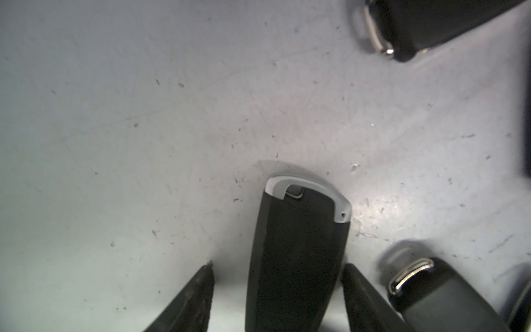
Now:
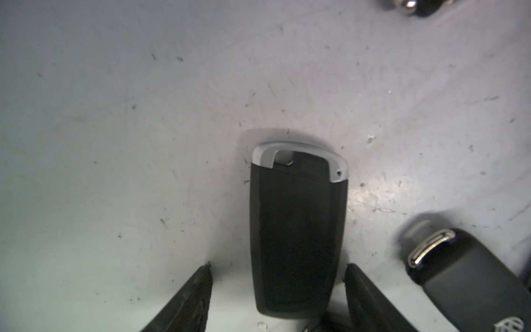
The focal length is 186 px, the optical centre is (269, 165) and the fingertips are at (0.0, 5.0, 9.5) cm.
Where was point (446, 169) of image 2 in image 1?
[426, 199]
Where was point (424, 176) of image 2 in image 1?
[405, 204]
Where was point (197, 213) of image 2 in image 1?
[188, 227]
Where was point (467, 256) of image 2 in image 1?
[445, 286]
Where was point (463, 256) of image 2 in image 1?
[442, 286]
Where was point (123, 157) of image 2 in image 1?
[122, 170]
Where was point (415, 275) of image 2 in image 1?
[395, 302]
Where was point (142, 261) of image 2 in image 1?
[131, 271]
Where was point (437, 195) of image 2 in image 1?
[418, 224]
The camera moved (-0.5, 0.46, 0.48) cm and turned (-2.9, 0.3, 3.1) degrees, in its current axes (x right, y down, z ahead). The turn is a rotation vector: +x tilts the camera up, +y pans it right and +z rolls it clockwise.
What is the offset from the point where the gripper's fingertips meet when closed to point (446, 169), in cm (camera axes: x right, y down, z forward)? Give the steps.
Match in image 1: (426, 199)
Lens distortion: small
Without the rotation = (426, 199) rotated by (2.9, -0.3, -3.1) degrees = (425, 181)
Parallax in x = 425 − 446 = -21 px
Pixels from centre = 425 − 269 = 156 px
Depth = (focal length × move right − pixels from centre × move ahead) ÷ parallax = (186 × (-0.5) − 156 × 0.48) ÷ (-21) = (-93 − 74.88) ÷ (-21) = -167.88 ÷ (-21) = 8.0 cm
Right of the camera = (x − centre x) × depth ÷ focal length = (446 − 269) × 8.0 ÷ 186 = 7.6 cm
Down from the camera = (y − centre y) × depth ÷ focal length = (169 − 165) × 8.0 ÷ 186 = 0.2 cm
Offset = (right, down, depth) − fingertips = (7.6, 0.2, 8.0) − (0.0, 5.0, 9.5) = (7.6, -4.8, -1.5) cm
Between the fingers? no
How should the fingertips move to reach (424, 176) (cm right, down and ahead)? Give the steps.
Match in image 1: (405, 204)
Lens distortion: small
Without the rotation = (405, 204) rotated by (2.9, -0.3, -3.1) degrees = (404, 187)
Parallax in x = 404 − 424 = -20 px
Pixels from centre = 404 − 269 = 135 px
Depth = (focal length × move right − pixels from centre × move ahead) ÷ parallax = (186 × (-0.5) − 135 × 0.48) ÷ (-20) = (-93 − 64.8) ÷ (-20) = -157.8 ÷ (-20) = 7.9 cm
Right of the camera = (x − centre x) × depth ÷ focal length = (424 − 269) × 7.9 ÷ 186 = 6.6 cm
Down from the camera = (y − centre y) × depth ÷ focal length = (176 − 165) × 7.9 ÷ 186 = 0.5 cm
Offset = (right, down, depth) − fingertips = (6.6, 0.5, 7.9) − (0.0, 5.0, 9.5) = (6.6, -4.5, -1.6) cm
Between the fingers? no
